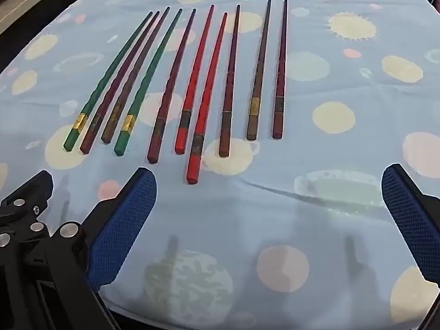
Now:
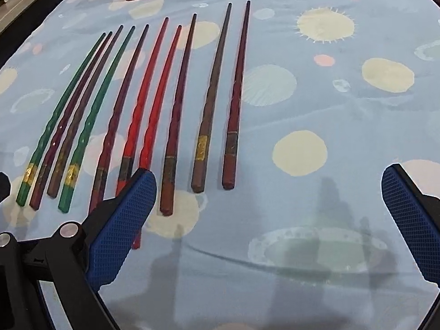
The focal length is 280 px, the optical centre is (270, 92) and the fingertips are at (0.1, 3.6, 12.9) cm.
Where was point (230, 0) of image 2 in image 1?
out of view
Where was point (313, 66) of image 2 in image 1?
[342, 56]
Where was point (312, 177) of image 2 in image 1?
[343, 135]
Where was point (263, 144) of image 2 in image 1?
[304, 108]
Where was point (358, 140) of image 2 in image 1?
[378, 113]
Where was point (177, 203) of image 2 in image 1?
[233, 148]
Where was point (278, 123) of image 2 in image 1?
[316, 94]
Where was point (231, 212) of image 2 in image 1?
[280, 156]
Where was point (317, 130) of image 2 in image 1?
[347, 103]
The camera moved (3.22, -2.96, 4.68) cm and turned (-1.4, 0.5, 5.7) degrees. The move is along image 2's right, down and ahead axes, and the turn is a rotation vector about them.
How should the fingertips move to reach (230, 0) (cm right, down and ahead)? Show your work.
Match in image 1: out of view, so can't triangulate
Depth: about 34.0 cm
Right of the camera: about -5.1 cm
Down from the camera: about -11.7 cm
From the fingertips = (right, down, depth) - fingertips = (-5.1, -11.7, 34.0) - (0.1, 3.6, 12.9) = (-5.2, -15.3, 21.1) cm
Would the fingertips close on that exact spot? no
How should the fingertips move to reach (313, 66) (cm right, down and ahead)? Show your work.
Match in image 1: (342, 56)
Lens distortion: small
Without the rotation = (342, 56) rotated by (1.4, -0.5, -5.7) degrees = (335, 42)
Parallax in y = 42 - 66 = -24 px
Pixels from centre = 42 - 92 = -50 px
Depth = (focal length * move down - pixels from centre * move ahead) / parallax = (280 * (-2.96) - (-50) * 4.68) / (-24) = (-828.8 - (-234)) / (-24) = -594.8 / (-24) = 24.8 cm
Right of the camera = (x - centre x) * depth / focal length = (313 - 270) * 24.8 / 280 = 3.8 cm
Down from the camera = (y - centre y) * depth / focal length = (66 - 92) * 24.8 / 280 = -2.3 cm
From the fingertips = (right, down, depth) - fingertips = (3.8, -2.3, 24.8) - (0.1, 3.6, 12.9) = (3.7, -5.9, 11.9) cm
Would the fingertips close on that exact spot? no
